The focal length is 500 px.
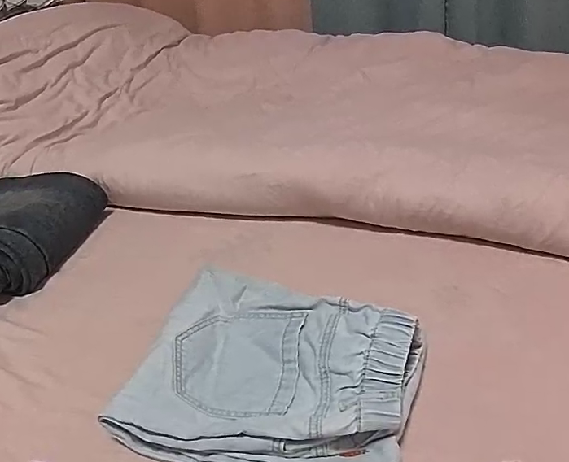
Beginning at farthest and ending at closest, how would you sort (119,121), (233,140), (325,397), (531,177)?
1. (119,121)
2. (233,140)
3. (531,177)
4. (325,397)

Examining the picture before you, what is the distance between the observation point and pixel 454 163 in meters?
0.556

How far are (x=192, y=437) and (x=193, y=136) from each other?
1.544 feet

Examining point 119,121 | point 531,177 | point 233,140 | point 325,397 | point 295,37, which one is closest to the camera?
point 325,397

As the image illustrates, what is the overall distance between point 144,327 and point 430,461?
0.306 meters

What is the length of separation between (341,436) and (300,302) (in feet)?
0.485

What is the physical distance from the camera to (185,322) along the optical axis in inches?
18.28

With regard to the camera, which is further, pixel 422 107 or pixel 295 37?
pixel 295 37

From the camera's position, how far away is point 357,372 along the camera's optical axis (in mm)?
381

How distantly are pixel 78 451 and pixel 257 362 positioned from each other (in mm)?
176

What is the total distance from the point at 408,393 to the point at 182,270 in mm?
299

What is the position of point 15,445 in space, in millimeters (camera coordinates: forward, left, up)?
(375, 246, -184)

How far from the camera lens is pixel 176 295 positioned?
1.731ft

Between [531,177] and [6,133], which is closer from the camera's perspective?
[531,177]

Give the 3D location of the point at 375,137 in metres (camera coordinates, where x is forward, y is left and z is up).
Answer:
(0.644, -0.118, 0.126)

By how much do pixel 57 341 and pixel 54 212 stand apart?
0.198m

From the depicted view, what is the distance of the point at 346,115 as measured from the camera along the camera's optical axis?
74.6 centimetres

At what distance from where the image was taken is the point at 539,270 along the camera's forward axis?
48.9 cm

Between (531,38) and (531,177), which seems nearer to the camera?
(531,177)

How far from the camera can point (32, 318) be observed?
0.522 metres

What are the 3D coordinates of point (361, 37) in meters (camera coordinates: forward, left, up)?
(1.111, -0.177, 0.461)

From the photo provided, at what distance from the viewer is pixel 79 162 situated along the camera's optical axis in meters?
0.730

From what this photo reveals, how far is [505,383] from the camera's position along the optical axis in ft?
1.246
